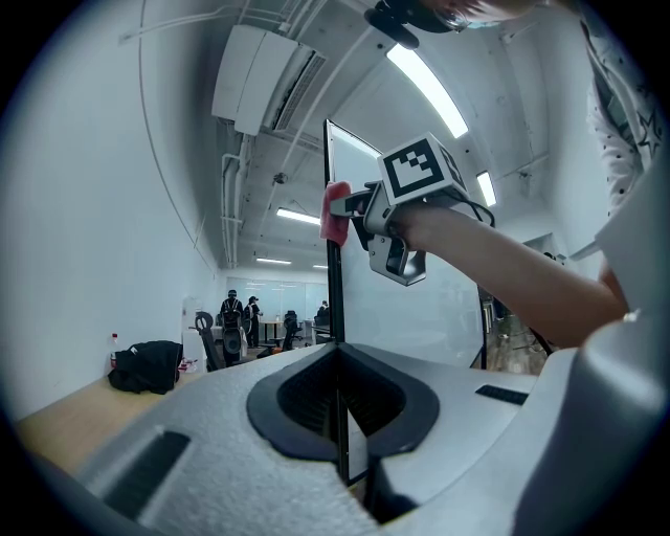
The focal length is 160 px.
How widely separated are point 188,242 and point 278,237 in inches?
106.59

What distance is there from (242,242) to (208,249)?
3.784ft

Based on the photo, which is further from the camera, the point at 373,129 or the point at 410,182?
the point at 373,129

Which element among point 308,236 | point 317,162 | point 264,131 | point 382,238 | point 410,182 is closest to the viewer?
point 410,182

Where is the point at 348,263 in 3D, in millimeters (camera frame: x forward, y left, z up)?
(275, -23, 2)

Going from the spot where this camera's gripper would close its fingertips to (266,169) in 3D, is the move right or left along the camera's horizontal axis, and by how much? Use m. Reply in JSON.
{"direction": "left", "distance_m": 1.204}

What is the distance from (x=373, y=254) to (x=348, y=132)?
1.553 ft

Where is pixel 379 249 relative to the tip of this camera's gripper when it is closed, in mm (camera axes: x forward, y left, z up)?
(87, -49, 72)

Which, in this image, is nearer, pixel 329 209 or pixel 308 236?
pixel 329 209

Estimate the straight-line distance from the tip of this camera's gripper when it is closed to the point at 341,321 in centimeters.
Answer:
13.1

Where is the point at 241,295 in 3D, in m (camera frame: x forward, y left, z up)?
(3.475, 2.267, -0.769)

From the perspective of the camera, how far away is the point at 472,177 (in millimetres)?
2323

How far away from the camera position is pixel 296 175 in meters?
2.611

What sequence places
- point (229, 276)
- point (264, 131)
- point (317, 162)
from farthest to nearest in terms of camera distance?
point (229, 276) → point (317, 162) → point (264, 131)

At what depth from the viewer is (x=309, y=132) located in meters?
1.792

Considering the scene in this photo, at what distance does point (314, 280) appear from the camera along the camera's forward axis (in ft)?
13.883

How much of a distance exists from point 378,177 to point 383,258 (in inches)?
13.82

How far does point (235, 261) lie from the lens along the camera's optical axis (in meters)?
3.714

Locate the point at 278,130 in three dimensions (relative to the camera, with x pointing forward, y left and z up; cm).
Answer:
(131.3, 58.4, 140.8)

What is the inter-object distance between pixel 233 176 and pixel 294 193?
1.433 meters

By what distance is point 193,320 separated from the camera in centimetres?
174.5

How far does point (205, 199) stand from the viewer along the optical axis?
208.3cm

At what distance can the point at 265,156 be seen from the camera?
2150 millimetres

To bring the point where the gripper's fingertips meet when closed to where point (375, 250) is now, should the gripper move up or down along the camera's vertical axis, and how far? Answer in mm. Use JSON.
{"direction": "up", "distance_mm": 71}

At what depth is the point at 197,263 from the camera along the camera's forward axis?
222.1 centimetres

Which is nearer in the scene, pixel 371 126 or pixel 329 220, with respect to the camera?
pixel 329 220

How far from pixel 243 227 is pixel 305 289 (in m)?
2.375
